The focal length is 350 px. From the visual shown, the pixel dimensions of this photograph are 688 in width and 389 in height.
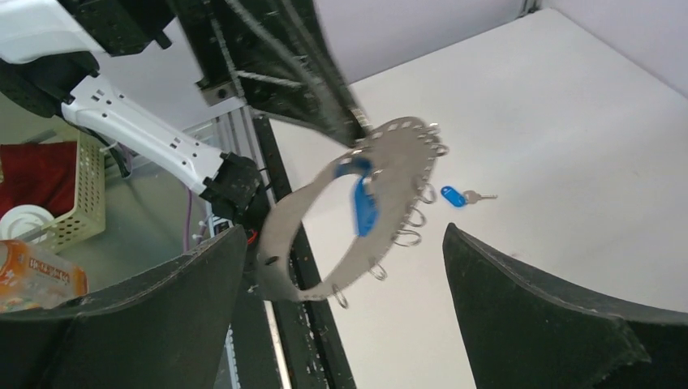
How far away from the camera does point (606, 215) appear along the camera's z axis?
52.1 cm

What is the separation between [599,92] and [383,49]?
448mm

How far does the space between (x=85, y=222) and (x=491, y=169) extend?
74.3cm

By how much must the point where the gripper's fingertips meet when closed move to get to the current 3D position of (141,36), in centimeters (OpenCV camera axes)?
(-15.3, -13.6, 11.1)

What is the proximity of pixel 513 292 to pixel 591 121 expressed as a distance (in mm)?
676

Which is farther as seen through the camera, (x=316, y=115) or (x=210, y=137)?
(x=210, y=137)

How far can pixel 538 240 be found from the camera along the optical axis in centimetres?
52.0

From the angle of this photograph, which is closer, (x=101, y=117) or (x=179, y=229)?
(x=101, y=117)

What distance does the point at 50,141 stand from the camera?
2.525ft

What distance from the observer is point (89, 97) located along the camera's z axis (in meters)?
0.431

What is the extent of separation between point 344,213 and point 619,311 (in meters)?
0.546

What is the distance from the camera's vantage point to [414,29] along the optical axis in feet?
2.648

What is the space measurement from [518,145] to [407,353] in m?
0.403

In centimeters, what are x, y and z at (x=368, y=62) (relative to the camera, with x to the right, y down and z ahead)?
(5.2, -31.5, 83.4)

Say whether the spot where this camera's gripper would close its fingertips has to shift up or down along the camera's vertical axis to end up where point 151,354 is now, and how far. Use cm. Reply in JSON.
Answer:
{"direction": "down", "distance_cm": 1.8}

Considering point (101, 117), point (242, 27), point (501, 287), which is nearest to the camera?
point (501, 287)

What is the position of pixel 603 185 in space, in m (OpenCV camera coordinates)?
(0.406, -0.015, 0.548)

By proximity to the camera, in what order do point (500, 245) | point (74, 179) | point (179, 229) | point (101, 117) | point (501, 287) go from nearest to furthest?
point (501, 287) < point (101, 117) < point (500, 245) < point (179, 229) < point (74, 179)

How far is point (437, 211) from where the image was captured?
577 millimetres

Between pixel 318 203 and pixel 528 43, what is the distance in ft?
1.901

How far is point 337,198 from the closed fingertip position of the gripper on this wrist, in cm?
48.0

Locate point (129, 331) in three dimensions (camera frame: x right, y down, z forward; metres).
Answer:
(-0.043, 0.027, 0.069)

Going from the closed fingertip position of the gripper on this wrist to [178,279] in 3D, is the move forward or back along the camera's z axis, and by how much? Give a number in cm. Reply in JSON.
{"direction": "back", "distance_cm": 6.0}

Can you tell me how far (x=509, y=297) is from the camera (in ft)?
0.291

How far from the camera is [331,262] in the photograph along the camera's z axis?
1.850 ft

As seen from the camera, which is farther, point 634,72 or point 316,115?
point 634,72

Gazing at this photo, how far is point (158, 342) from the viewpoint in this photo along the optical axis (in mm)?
79
